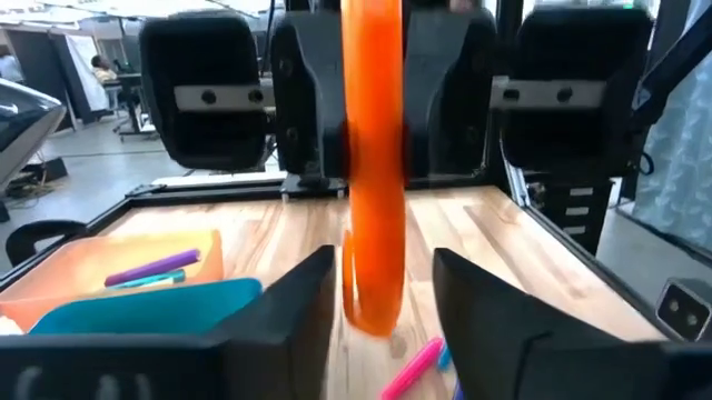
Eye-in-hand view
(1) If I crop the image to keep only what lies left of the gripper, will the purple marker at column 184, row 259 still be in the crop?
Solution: yes
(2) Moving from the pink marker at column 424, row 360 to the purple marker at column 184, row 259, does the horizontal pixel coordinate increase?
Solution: no
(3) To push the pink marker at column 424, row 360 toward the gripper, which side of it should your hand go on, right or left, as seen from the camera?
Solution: right
